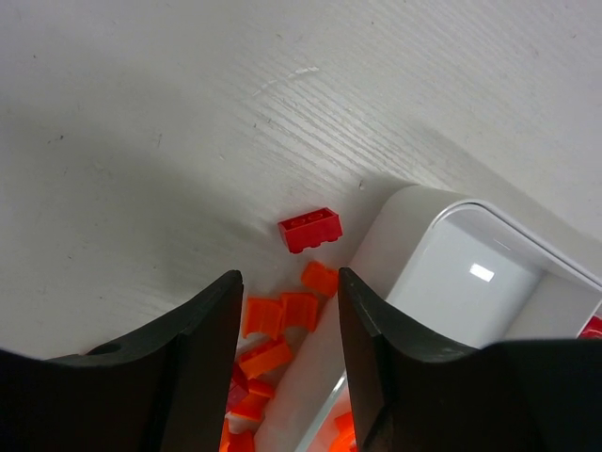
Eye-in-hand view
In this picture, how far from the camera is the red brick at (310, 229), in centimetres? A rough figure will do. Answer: 16 cm
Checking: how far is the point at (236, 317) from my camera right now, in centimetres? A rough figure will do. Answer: 12 cm
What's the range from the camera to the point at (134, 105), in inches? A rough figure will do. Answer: 5 in
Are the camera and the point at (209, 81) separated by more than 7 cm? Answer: Yep
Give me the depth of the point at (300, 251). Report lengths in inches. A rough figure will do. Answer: 6 in
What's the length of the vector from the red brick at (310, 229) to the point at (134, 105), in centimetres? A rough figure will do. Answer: 8 cm
